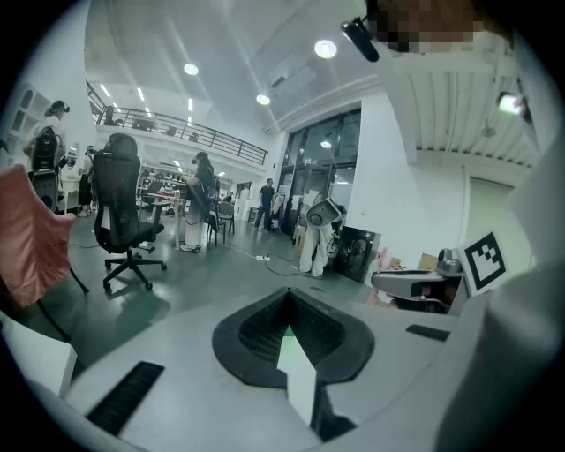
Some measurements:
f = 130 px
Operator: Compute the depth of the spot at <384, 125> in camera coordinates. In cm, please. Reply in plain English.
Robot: The camera sees the spot at <384, 125> at a depth of 225.6 cm.
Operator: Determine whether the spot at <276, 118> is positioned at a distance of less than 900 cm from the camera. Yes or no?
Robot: Yes
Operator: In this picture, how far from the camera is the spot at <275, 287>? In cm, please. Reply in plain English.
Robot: From where the picture was taken, the spot at <275, 287> is about 141.6 cm away.
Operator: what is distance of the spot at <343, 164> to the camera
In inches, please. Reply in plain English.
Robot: Along the camera's viewing axis, the spot at <343, 164> is 132.5 in out.
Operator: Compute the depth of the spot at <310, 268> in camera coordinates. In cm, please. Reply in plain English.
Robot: The z-distance from the camera to the spot at <310, 268> is 196.6 cm.
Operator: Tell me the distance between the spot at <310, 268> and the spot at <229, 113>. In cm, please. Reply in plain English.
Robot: The direct distance between the spot at <310, 268> and the spot at <229, 113> works out to 670.4 cm.
